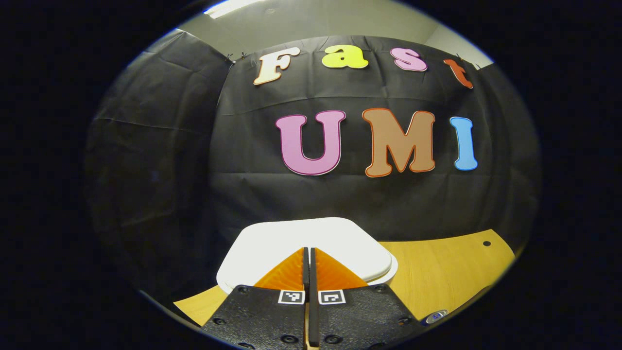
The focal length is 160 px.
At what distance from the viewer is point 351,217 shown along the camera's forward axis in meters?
0.631

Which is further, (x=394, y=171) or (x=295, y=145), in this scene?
(x=295, y=145)

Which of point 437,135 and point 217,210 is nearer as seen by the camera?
point 437,135

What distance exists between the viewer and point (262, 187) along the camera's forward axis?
695 mm

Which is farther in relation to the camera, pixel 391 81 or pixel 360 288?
pixel 391 81

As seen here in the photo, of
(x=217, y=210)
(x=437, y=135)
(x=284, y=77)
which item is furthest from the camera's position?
(x=217, y=210)

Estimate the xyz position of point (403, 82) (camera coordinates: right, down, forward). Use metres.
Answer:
(0.416, -0.481, 0.469)

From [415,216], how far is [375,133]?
0.442m

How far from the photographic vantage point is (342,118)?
0.574 m

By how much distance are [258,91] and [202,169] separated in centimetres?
54.4

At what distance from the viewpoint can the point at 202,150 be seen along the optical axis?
0.629 meters

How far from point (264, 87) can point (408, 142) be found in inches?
29.90

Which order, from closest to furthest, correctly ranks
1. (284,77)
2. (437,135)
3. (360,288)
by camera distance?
(360,288) → (437,135) → (284,77)

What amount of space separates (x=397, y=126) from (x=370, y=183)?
0.288m

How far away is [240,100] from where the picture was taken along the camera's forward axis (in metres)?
0.690

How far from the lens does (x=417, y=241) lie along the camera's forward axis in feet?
1.511

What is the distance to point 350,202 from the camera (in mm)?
622

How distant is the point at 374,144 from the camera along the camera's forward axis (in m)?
0.549

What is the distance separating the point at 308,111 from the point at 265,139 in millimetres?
249

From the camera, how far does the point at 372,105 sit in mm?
536

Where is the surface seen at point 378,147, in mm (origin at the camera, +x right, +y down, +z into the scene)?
(262, -129, 548)

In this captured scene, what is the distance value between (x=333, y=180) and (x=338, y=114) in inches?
12.31

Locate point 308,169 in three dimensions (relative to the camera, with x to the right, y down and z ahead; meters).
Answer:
(-0.011, -0.033, 0.645)
